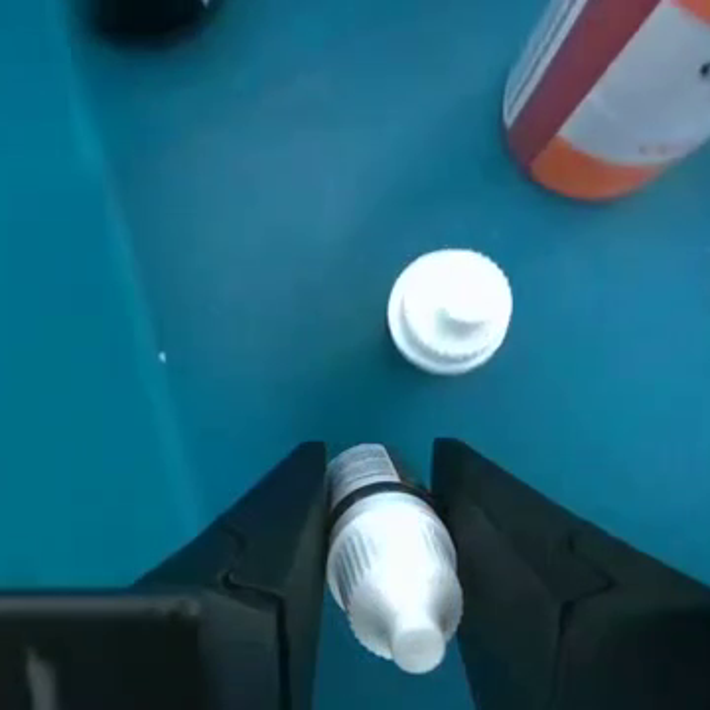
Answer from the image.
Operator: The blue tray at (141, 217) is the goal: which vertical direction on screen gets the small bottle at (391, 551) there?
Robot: Up.
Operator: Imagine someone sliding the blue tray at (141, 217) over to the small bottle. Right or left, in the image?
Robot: Right.
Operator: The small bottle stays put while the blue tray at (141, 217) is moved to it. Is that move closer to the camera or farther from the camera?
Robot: Closer.
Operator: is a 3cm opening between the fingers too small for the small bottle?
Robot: No.
